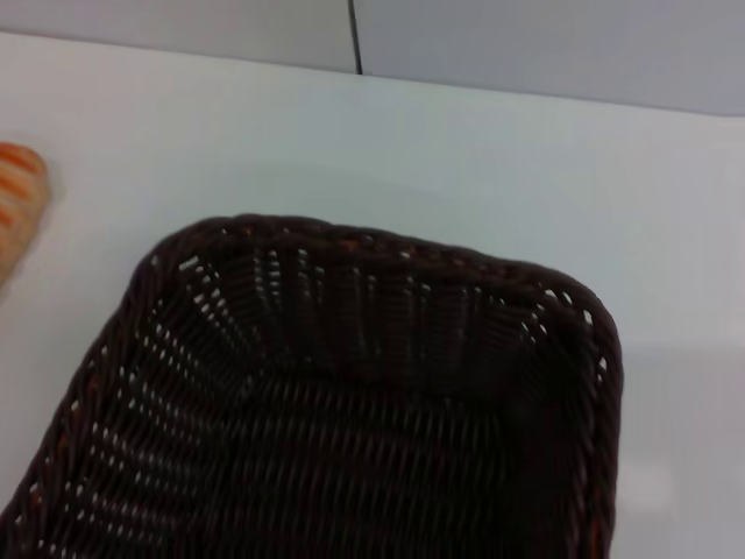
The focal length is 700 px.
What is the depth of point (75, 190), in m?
0.430
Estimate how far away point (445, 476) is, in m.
0.327
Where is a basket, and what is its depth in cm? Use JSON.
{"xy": [300, 387], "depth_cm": 35.2}
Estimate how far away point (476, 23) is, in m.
0.402
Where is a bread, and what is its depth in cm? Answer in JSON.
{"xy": [25, 183], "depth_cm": 39.2}
